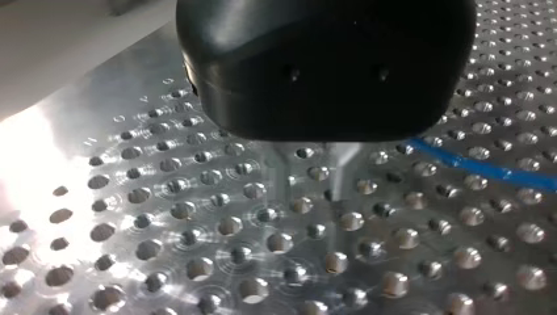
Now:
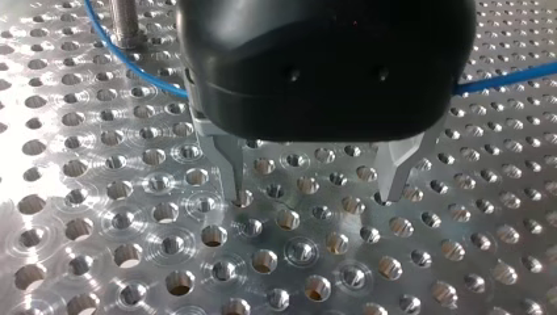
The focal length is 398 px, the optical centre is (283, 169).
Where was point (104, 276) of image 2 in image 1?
out of view
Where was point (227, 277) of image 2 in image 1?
out of view
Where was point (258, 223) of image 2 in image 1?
[500, 285]
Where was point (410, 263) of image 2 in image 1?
out of view
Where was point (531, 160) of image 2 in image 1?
out of view
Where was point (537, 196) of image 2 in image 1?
out of view
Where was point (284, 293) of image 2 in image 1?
out of view
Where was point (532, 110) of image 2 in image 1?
out of view
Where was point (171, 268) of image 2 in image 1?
out of view
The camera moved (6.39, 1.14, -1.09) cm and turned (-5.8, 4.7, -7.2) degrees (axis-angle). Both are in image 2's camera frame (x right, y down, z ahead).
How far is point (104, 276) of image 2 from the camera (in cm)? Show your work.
In image 1: out of view, so can't triangulate
Estimated depth ≈ 12.7 cm
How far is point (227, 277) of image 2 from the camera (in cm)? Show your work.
In image 1: out of view, so can't triangulate
Estimated depth ≈ 13.3 cm
